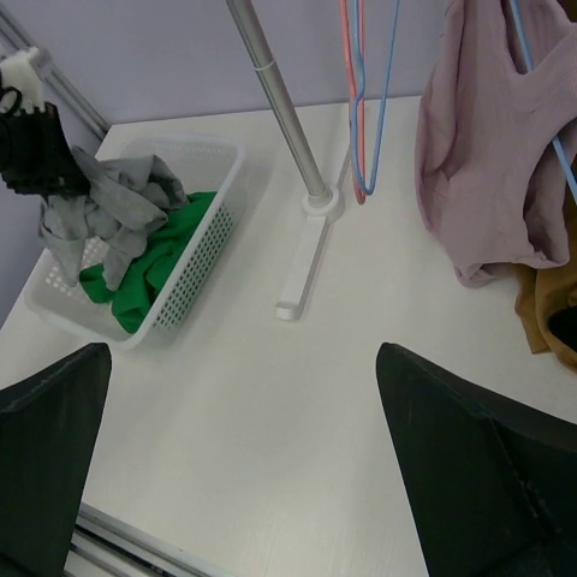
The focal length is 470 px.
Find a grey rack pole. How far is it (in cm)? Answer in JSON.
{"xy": [319, 186], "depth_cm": 64.1}
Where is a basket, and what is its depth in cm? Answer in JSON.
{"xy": [207, 162], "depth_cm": 74.2}
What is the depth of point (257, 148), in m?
0.81
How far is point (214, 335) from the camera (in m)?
0.67
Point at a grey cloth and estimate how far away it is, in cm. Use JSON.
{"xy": [135, 191], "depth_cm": 64.1}
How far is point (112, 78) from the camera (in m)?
0.91
